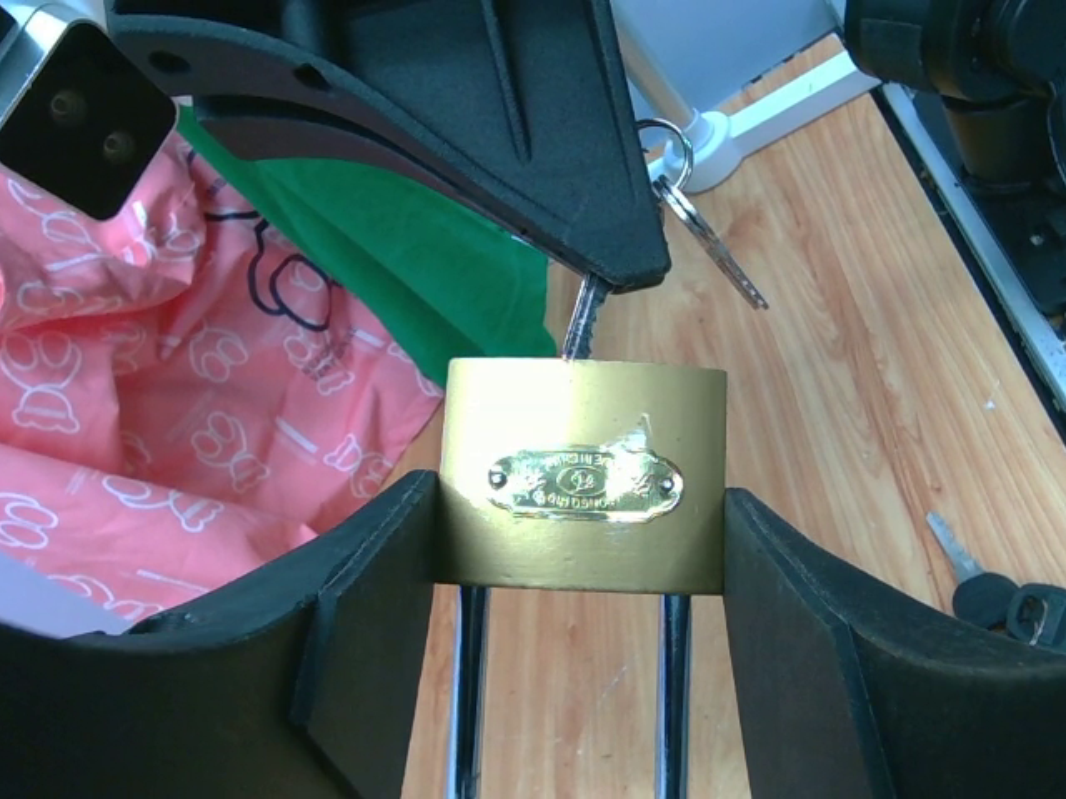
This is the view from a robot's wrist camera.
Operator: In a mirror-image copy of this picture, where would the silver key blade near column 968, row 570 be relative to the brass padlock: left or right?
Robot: left
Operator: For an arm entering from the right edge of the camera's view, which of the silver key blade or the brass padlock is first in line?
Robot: the silver key blade
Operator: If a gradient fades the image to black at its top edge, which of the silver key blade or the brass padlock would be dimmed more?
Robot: the brass padlock
